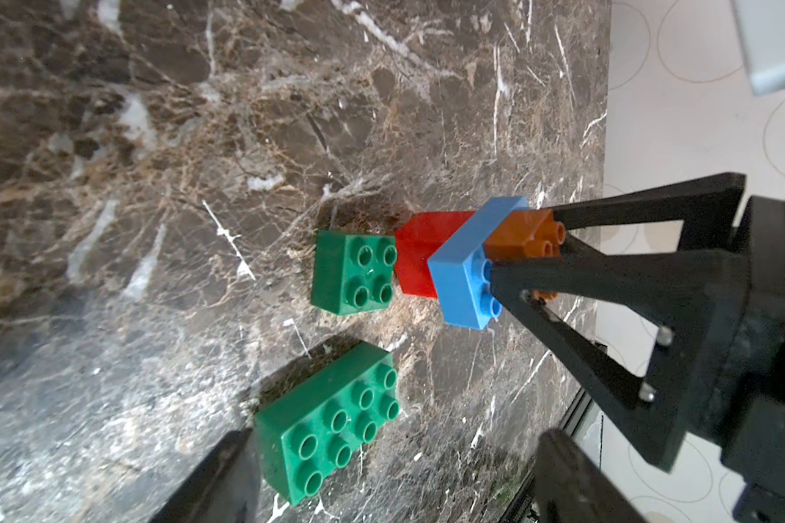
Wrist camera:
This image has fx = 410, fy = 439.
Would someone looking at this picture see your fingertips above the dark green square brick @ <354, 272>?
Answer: No.
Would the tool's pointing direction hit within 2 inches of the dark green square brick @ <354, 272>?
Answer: Yes.
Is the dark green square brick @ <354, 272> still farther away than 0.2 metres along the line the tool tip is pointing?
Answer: No.
